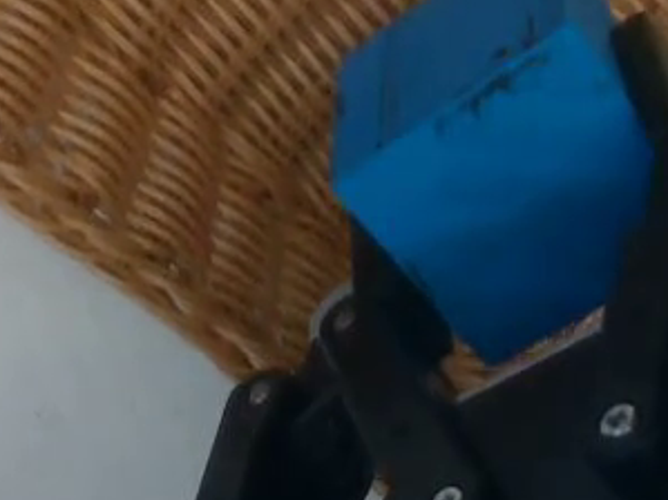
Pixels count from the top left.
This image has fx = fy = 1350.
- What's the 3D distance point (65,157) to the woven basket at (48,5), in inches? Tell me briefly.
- The real-world distance between point (65,157) and the woven basket at (48,5) is approximately 1.6 in.
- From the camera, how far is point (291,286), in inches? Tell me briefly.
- In this image, the depth of point (291,286) is roughly 14.6 in.
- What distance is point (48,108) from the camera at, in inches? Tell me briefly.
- From the viewpoint of this photo, point (48,108) is 13.4 in away.
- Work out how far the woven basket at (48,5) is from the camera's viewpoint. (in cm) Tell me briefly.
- The depth of the woven basket at (48,5) is 35.1 cm.
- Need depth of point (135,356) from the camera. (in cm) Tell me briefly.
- Point (135,356) sits 42.7 cm from the camera.
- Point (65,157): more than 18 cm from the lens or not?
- Yes.
